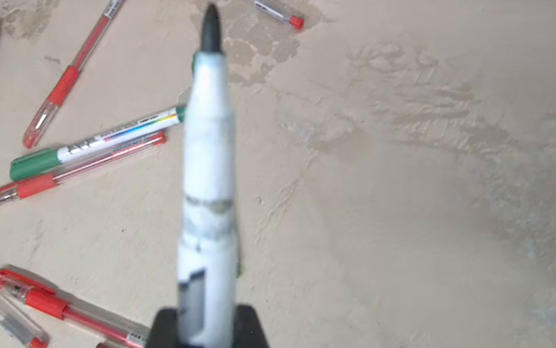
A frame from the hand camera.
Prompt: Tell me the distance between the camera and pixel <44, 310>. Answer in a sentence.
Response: The camera is 302 millimeters from pixel <44, 310>.

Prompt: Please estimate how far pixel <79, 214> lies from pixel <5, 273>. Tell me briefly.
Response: Looks like 62 millimeters.

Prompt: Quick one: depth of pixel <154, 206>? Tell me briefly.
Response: Estimated at 314 millimeters.

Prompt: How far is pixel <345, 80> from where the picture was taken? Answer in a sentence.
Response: It's 312 millimeters away.

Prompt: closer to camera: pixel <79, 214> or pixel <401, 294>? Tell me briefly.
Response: Going with pixel <401, 294>.

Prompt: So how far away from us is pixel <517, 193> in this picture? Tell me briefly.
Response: 281 millimeters.

